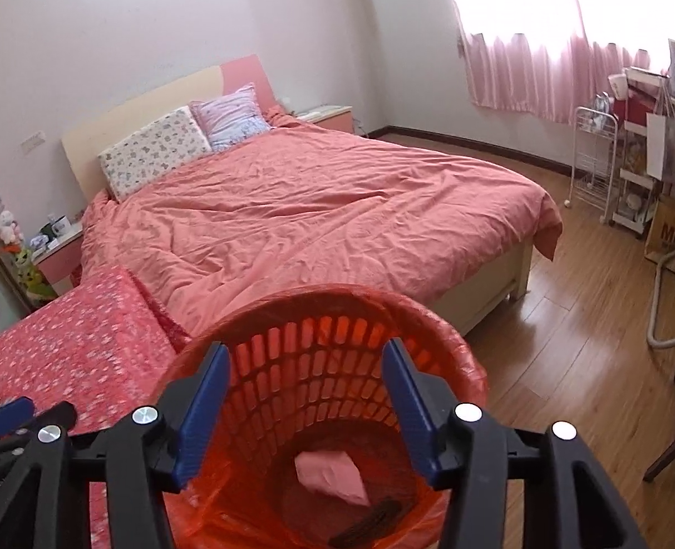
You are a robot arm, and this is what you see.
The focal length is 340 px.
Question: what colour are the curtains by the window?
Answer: the curtains are pink.

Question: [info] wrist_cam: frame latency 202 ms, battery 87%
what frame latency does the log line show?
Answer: the log line shows a frame latency of 202 ms.

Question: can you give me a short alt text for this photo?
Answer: a two-fingered gripper in front of a basket in a bedroom with a large bed.

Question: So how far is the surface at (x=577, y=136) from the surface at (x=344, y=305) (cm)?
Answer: 197.2

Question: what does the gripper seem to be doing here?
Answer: handling a lined waste basket

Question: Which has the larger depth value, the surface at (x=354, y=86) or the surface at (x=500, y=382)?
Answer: surface at (x=354, y=86)

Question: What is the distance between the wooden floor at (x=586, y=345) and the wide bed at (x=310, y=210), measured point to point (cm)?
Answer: 101.5

